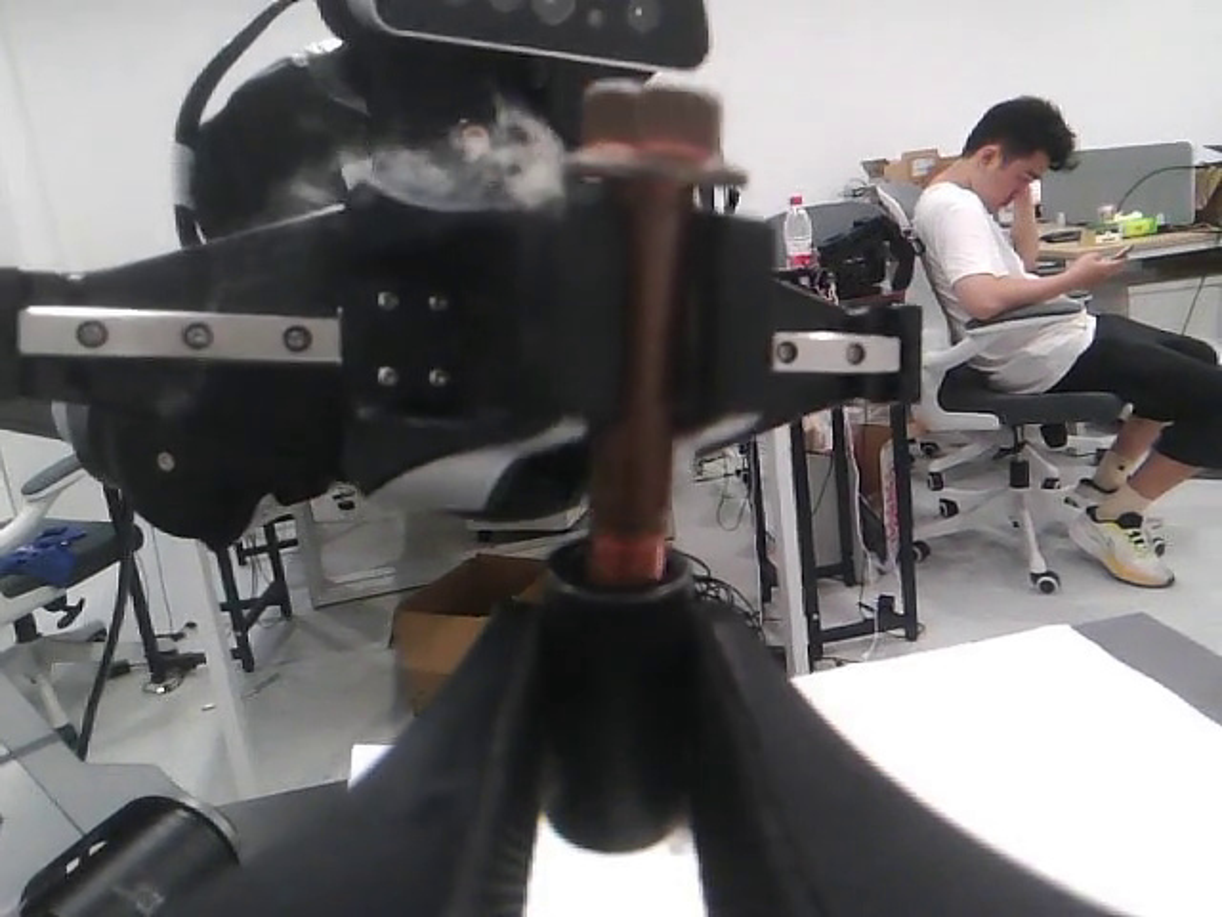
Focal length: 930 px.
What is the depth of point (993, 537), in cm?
291.8
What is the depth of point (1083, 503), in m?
2.732
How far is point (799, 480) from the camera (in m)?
2.146
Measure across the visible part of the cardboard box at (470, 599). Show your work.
Physical size ≈ 42.8 cm
Opposite edges: (399, 667), (514, 558)
Size in the image = √((514 − 399)² + (667 − 558)²) = 158 px
